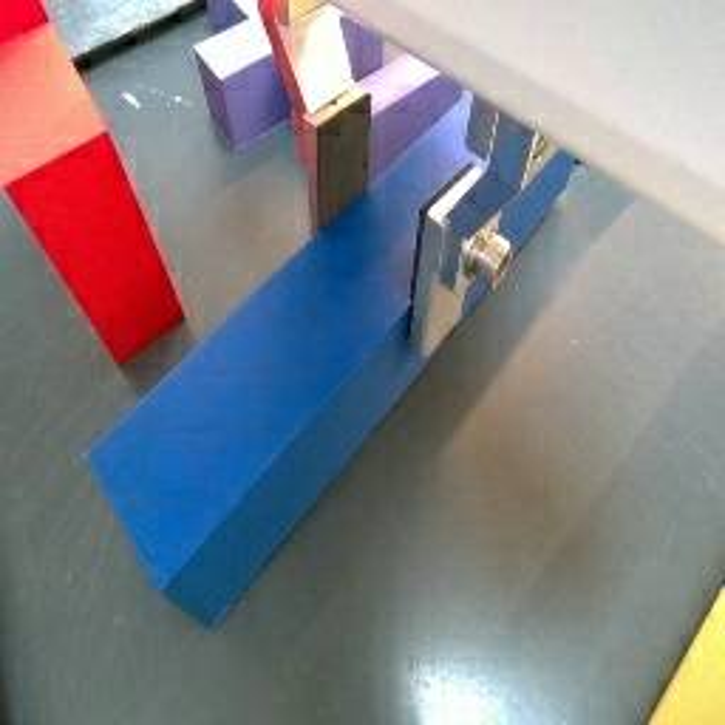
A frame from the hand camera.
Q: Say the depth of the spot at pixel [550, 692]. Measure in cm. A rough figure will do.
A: 12
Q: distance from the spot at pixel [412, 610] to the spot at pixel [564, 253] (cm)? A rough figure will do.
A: 13
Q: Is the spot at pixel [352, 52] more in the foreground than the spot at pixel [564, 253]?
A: No
